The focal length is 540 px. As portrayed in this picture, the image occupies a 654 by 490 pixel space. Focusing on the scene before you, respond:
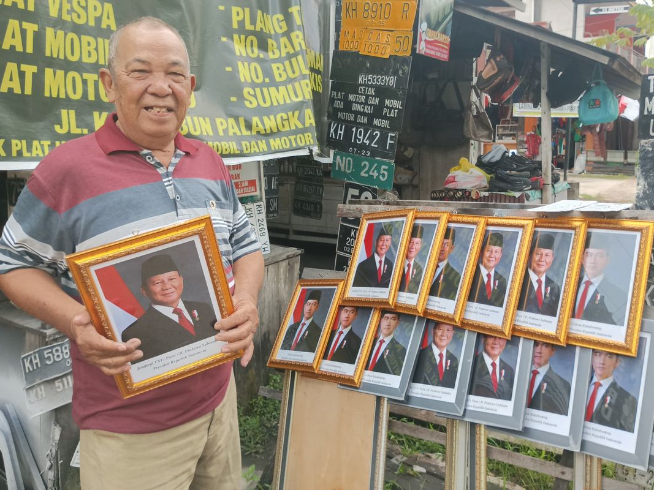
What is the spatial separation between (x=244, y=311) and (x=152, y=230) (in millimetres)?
391

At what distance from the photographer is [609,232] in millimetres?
2051

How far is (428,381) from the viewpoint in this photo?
2.30m

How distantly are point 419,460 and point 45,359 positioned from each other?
7.60ft

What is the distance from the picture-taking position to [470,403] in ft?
7.11

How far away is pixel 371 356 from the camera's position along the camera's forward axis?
248cm

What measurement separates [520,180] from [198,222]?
5759mm

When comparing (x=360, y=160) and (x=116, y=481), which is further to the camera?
(x=360, y=160)

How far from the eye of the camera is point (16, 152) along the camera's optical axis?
7.83 ft

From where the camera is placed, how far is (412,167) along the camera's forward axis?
789cm

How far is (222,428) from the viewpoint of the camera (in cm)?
201

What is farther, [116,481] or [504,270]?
[504,270]

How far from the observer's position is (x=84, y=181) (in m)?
1.64

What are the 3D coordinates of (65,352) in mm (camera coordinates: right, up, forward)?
(-1372, -564, 2854)

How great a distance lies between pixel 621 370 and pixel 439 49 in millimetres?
3820

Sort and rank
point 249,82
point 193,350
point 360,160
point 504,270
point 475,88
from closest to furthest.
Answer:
1. point 193,350
2. point 504,270
3. point 249,82
4. point 360,160
5. point 475,88

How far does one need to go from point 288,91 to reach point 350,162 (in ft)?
3.35

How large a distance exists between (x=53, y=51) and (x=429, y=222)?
1.92m

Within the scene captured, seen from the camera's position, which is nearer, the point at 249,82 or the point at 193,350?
the point at 193,350

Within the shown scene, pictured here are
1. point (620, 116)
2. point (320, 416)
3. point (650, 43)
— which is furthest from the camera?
point (650, 43)

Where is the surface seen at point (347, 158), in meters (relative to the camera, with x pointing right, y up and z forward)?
(0.18, 0.75, 4.65)

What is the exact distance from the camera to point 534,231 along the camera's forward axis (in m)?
2.21

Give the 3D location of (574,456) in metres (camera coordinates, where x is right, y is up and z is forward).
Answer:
(0.98, -0.84, 2.12)
